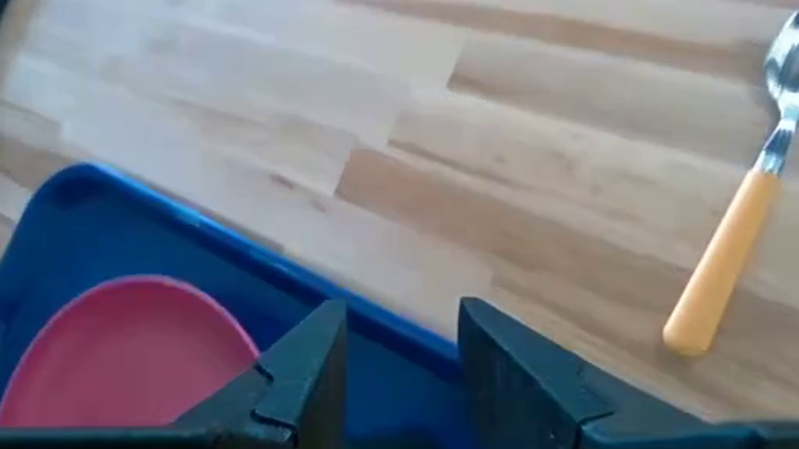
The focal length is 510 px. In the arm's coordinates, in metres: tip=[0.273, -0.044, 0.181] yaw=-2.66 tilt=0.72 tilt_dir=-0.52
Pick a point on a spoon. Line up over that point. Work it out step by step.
Spoon: at (738, 239)
Going straight down, the gripper lands at: (532, 337)
Offset right in the picture ≈ 0.101 m
Offset up in the picture ≈ 0.046 m
Picture right, in the arm's axes = (cos(yaw), sin(yaw)) = (cos(-2.66), sin(-2.66)) = (-0.886, -0.463)
Picture up, in the arm's axes = (-sin(yaw), cos(yaw)) = (0.463, -0.886)
Move = offset right × picture right + offset up × picture up = 0.101 × (-0.886, -0.463) + 0.046 × (0.463, -0.886) = (-0.068, -0.088) m
New position = tip + move = (0.273, -0.044) + (-0.068, -0.088) = (0.205, -0.132) m
Length of the move = √((-0.068)² + (-0.088)²) = 0.111 m
Lined up before the move (within 0.02 m)? 0.111 ≥ 0.02, so no
